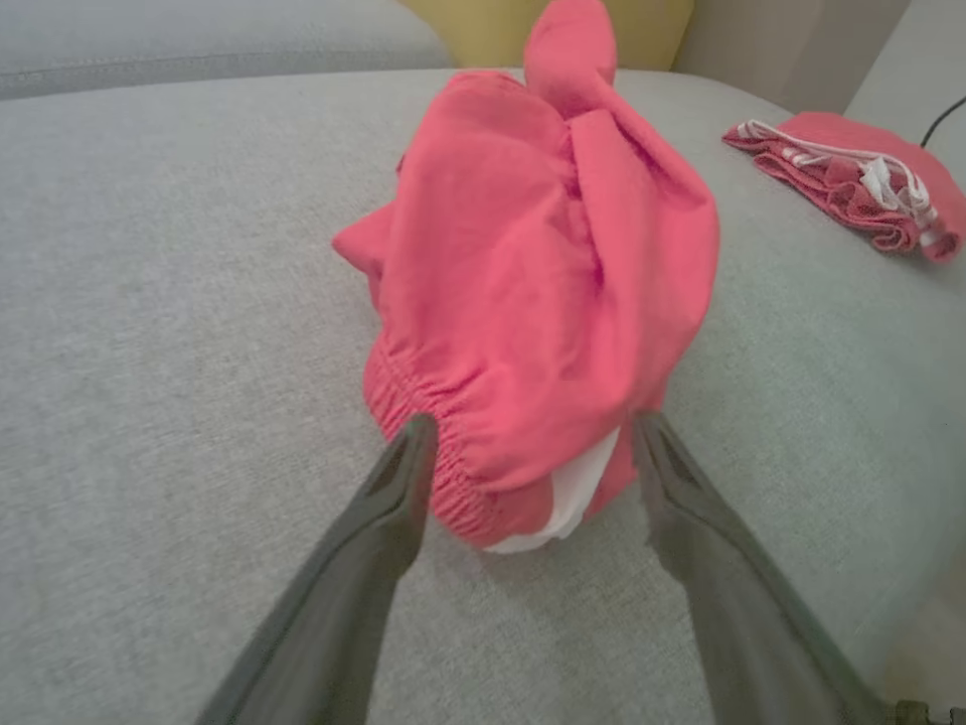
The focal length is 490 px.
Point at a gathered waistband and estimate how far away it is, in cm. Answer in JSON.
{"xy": [451, 492], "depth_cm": 12.0}
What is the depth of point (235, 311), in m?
0.178
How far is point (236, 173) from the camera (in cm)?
22.9
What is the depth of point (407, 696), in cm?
12.7
